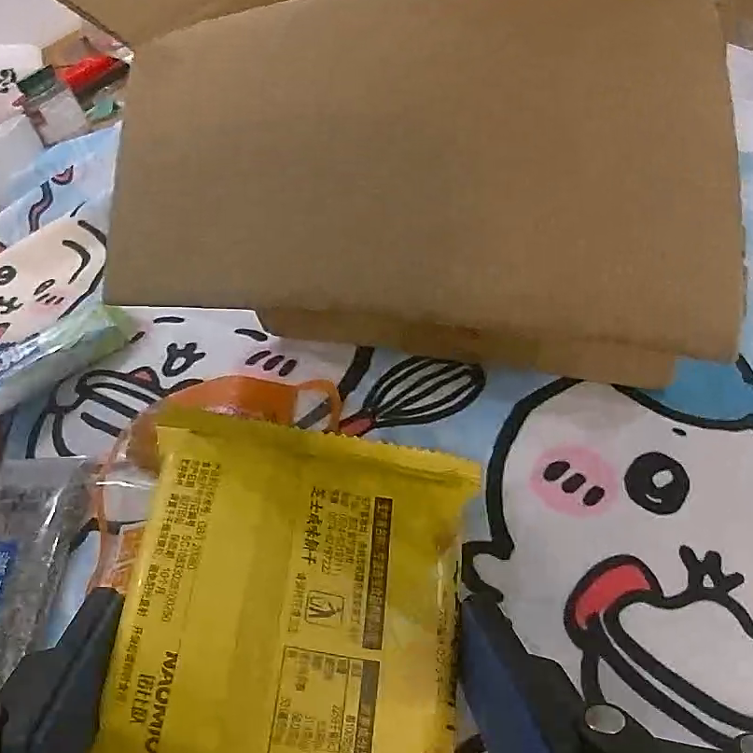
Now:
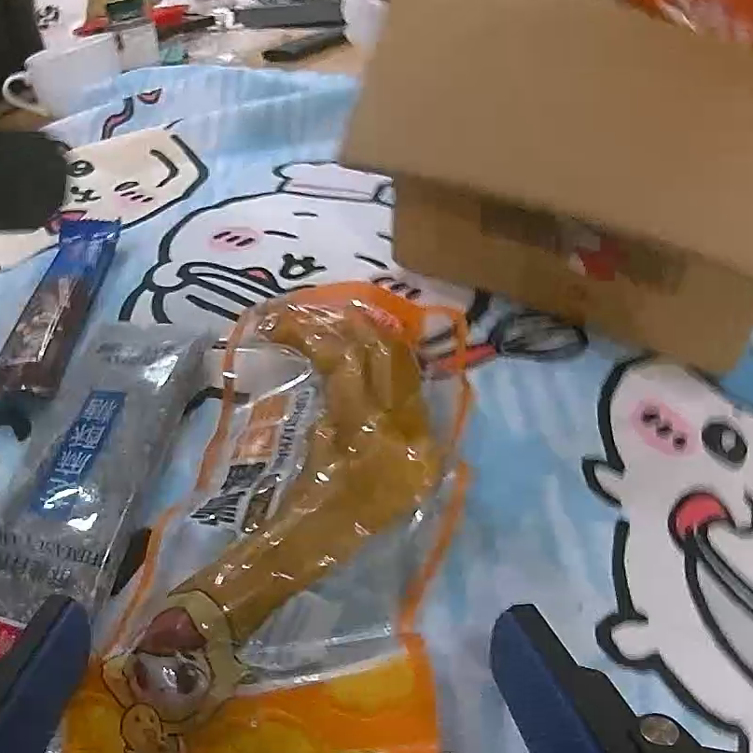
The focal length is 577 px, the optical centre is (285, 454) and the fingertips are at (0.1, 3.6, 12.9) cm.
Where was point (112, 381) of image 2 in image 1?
[8, 530]
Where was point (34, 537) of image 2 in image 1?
out of view
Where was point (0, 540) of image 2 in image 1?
out of view
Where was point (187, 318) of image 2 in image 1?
[78, 442]
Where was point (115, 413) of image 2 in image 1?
[9, 565]
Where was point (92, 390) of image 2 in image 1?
out of view
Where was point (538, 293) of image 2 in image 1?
[417, 339]
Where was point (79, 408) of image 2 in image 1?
out of view
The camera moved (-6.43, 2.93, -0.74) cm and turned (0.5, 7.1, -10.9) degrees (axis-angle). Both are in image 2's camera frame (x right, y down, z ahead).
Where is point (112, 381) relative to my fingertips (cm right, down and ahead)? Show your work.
In image 1: (8, 530)
Lens distortion: too large to triangulate
Depth by eye ≈ 17.1 cm
Right of the camera ≈ -5.3 cm
Down from the camera ≈ -2.3 cm
Offset = (right, down, depth) - fingertips = (-5.3, -2.3, 17.1) - (0.1, 3.6, 12.9) = (-5.4, -5.9, 4.2) cm
Between the fingers? no
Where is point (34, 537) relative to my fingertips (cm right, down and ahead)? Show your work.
In image 1: out of view, so can't triangulate
Depth by eye ≈ 13.8 cm
Right of the camera ≈ -6.5 cm
Down from the camera ≈ 2.1 cm
Offset = (right, down, depth) - fingertips = (-6.5, 2.1, 13.8) - (0.1, 3.6, 12.9) = (-6.6, -1.5, 0.9) cm
Between the fingers? no
